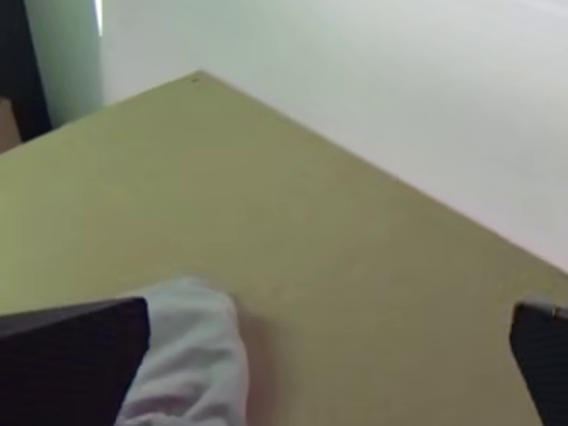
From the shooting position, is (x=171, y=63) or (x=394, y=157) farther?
(x=171, y=63)

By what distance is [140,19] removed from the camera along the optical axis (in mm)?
962

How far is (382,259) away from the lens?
1.711 feet

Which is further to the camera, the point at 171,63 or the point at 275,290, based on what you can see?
the point at 171,63

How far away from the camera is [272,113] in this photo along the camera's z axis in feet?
2.404

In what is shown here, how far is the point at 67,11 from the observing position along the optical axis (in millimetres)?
1242

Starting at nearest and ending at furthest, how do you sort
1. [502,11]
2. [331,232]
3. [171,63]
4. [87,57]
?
[502,11], [331,232], [171,63], [87,57]

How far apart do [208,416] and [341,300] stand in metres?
0.151

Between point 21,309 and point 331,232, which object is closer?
point 21,309

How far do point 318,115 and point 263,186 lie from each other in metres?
0.143

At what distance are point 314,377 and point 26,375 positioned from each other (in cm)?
37.4

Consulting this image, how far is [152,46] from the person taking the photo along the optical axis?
966 millimetres

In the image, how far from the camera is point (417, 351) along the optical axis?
1.440 ft

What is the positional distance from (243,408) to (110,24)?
896mm

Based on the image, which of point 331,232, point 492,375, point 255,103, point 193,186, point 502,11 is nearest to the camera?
point 492,375

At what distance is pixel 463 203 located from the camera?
58.7cm

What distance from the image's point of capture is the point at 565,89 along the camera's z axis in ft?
1.456

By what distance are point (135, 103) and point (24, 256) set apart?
30.7cm

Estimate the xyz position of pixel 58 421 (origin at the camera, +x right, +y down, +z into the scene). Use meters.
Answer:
(-0.034, 0.031, 0.079)

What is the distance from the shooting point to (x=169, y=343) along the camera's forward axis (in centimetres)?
45.5

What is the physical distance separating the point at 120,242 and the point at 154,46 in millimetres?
524

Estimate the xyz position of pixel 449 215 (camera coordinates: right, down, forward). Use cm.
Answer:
(16.3, 0.4, 56.5)

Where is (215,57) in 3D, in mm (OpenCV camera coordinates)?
(-101, -225, 826)
